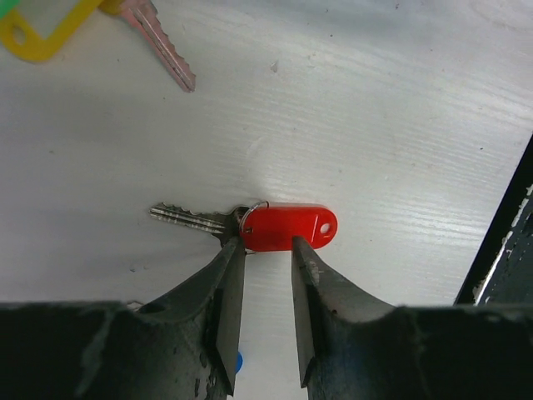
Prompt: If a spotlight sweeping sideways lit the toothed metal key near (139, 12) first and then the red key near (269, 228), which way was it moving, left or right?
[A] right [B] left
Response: A

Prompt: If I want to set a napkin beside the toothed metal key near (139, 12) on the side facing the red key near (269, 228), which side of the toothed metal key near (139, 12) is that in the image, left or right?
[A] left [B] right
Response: B

